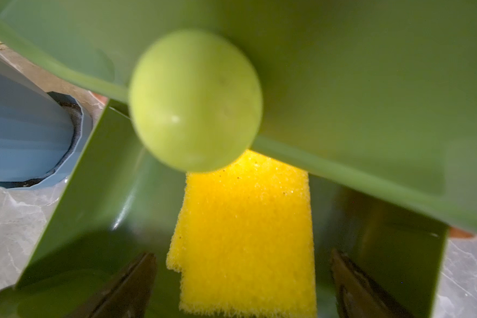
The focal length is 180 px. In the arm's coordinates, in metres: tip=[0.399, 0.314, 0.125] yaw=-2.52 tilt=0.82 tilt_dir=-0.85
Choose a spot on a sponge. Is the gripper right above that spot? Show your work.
Sponge: at (242, 237)
Going straight down, the gripper lands at: (239, 260)
Gap right in the image ≈ 0.002 m
Gap up in the image ≈ 0.011 m
Image right, in the arm's axes = (cos(yaw), sin(yaw)) = (cos(-2.52), sin(-2.52)) = (-0.813, -0.582)
Image up, in the arm's axes = (-sin(yaw), cos(yaw)) = (0.582, -0.813)
Move = gap right · image right + gap up · image up = 0.002 · (-0.813, -0.582) + 0.011 · (0.582, -0.813) = (0.005, -0.010) m
New position = tip + move = (0.399, 0.314) + (0.005, -0.010) = (0.404, 0.304) m
Distance to move = √(0.005² + (-0.010)²) = 0.011 m
Lined up (within 0.02 m)? 0.011 < 0.02, so yes
